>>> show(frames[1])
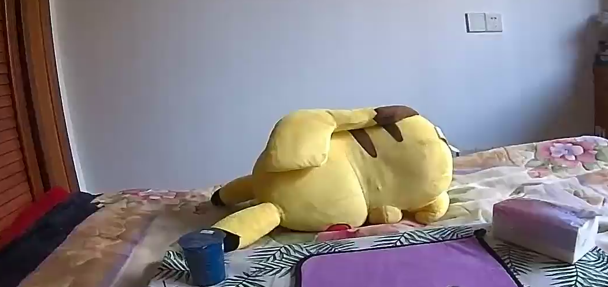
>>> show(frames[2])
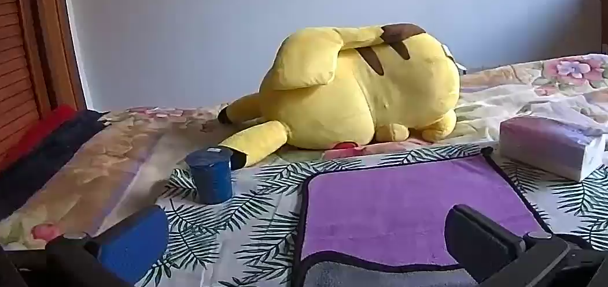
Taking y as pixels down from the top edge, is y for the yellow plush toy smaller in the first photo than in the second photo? no
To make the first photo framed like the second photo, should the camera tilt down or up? down
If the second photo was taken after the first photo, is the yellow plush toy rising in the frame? yes
